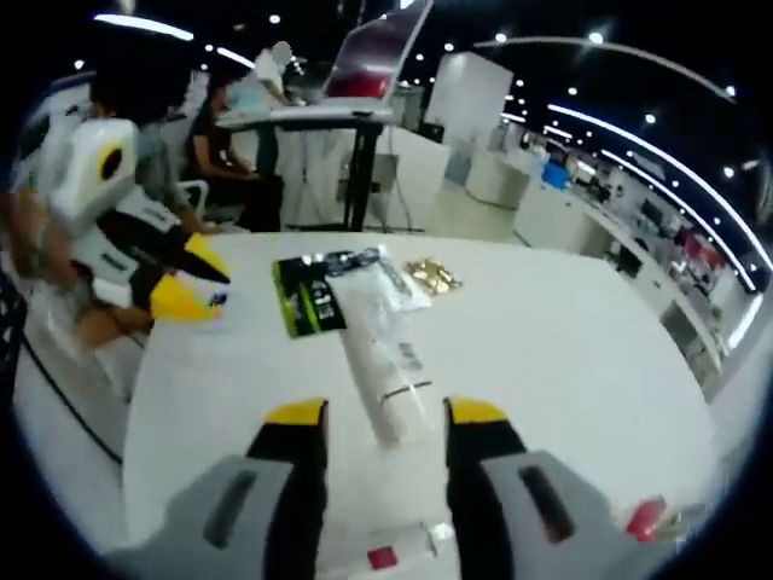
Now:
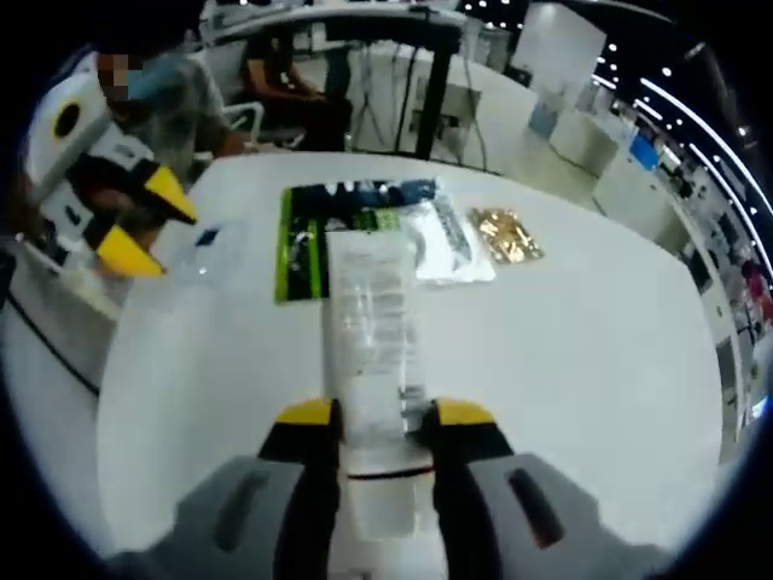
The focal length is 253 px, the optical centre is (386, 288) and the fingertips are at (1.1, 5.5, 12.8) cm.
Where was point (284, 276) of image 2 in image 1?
[290, 321]
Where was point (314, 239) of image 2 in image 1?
[306, 295]
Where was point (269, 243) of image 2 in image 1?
[271, 300]
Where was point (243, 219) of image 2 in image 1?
[244, 285]
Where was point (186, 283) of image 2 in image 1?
[204, 332]
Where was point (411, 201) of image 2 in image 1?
[364, 264]
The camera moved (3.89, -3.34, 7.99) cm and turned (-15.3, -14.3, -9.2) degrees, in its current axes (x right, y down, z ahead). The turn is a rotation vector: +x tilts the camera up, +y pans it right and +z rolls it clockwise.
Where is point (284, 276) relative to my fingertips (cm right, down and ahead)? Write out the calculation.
Match in image 1: (290, 321)
Lens distortion: small
Without the rotation = (290, 321) rotated by (15.3, 14.3, 9.2) degrees = (358, 243)
Shift in x = 358 - 284 = 74 px
Pixels from centre = 358 - 386 = -28 px
Depth = (focal length * move right - pixels from centre * move ahead) / shift = (253 * 3.89 - (-28) * 7.99) / 74 = (984.17 - (-223.72)) / 74 = 1207.89 / 74 = 16.3 cm
Right of the camera: about -7.0 cm
Down from the camera: about -0.9 cm
Offset = (right, down, depth) - fingertips = (-7.0, -0.9, 16.3) - (1.1, 5.5, 12.8) = (-8.1, -6.4, 3.5) cm
Between the fingers? no
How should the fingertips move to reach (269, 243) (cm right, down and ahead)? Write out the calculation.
Match in image 1: (271, 300)
Lens distortion: small
Without the rotation = (271, 300) rotated by (15.3, 14.3, 9.2) degrees = (343, 220)
Shift in x = 343 - 269 = 74 px
Pixels from centre = 343 - 386 = -43 px
Depth = (focal length * move right - pixels from centre * move ahead) / shift = (253 * 3.89 - (-43) * 7.99) / 74 = (984.17 - (-343.57)) / 74 = 1327.74 / 74 = 17.9 cm
Right of the camera: about -9.0 cm
Down from the camera: about -3.5 cm
Offset = (right, down, depth) - fingertips = (-9.0, -3.5, 17.9) - (1.1, 5.5, 12.8) = (-10.1, -9.0, 5.1) cm
Between the fingers? no
